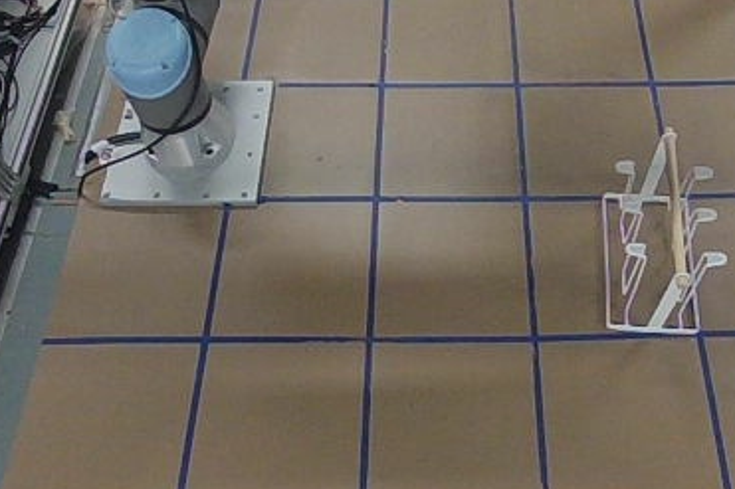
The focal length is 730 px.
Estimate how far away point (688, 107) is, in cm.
126.6
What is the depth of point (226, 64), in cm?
132.3
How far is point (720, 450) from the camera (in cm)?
97.6
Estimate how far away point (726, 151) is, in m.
1.221
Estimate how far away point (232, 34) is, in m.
1.359
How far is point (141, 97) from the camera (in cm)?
105.7
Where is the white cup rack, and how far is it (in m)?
(654, 270), 1.107 m
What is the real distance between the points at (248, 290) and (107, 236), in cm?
25.1
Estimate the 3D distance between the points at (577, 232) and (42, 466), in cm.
82.5
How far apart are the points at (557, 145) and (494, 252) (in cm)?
23.3
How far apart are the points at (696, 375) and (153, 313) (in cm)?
79.3
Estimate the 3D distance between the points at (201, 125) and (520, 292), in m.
0.559
